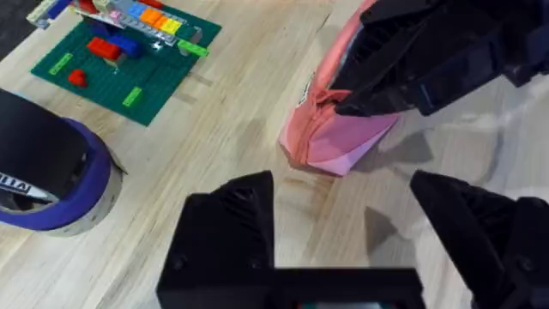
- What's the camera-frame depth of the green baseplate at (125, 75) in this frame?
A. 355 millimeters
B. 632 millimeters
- A
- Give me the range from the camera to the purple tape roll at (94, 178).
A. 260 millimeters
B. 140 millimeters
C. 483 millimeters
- A
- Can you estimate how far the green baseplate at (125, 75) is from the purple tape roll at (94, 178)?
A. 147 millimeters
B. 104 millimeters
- A
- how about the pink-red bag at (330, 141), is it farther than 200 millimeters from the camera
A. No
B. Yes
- B
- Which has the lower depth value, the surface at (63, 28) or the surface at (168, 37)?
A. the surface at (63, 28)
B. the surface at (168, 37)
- B
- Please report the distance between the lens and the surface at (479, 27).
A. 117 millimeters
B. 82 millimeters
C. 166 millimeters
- C
